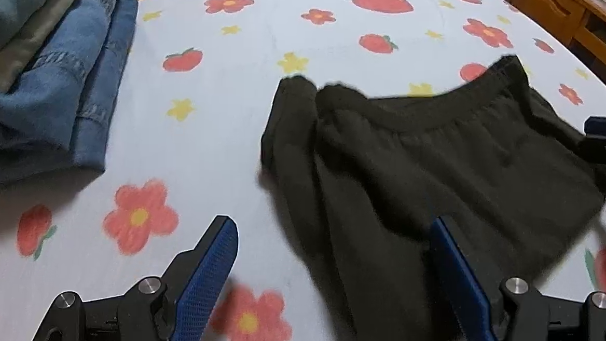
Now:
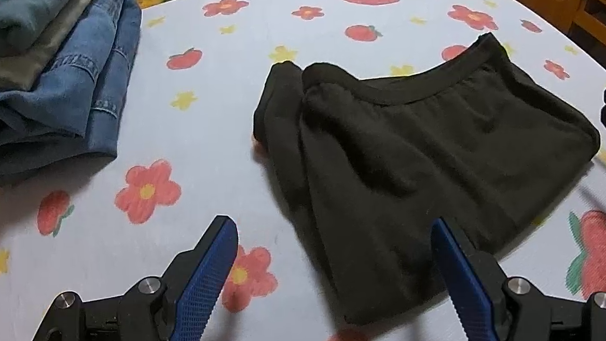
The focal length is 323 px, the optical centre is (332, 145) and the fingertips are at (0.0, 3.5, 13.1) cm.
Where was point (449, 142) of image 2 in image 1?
[469, 173]
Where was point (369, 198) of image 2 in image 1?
[393, 243]
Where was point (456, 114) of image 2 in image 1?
[478, 146]
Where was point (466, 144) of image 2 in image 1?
[486, 176]
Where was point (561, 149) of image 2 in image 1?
[581, 186]
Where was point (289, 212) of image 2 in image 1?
[302, 253]
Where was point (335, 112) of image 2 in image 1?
[353, 147]
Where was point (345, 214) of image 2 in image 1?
[372, 265]
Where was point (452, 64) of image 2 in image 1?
[472, 87]
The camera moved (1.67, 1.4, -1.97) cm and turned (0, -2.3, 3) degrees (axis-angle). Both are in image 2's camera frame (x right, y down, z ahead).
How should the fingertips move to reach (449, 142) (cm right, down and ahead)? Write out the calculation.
In image 1: (469, 173)
Lens distortion: too large to triangulate
Depth by eye ~ 17.1 cm
Right of the camera ~ 6.5 cm
Down from the camera ~ -0.1 cm
Offset = (right, down, depth) - fingertips = (6.5, -0.1, 17.1) - (0.0, 3.5, 13.1) = (6.5, -3.6, 4.0) cm
Between the fingers? no
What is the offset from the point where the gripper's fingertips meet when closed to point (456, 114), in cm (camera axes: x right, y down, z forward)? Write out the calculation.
In image 1: (478, 146)
Lens distortion: too large to triangulate
Depth by eye ~ 18.7 cm
Right of the camera ~ 7.6 cm
Down from the camera ~ -1.8 cm
Offset = (right, down, depth) - fingertips = (7.6, -1.8, 18.7) - (0.0, 3.5, 13.1) = (7.6, -5.3, 5.6) cm
Between the fingers? no
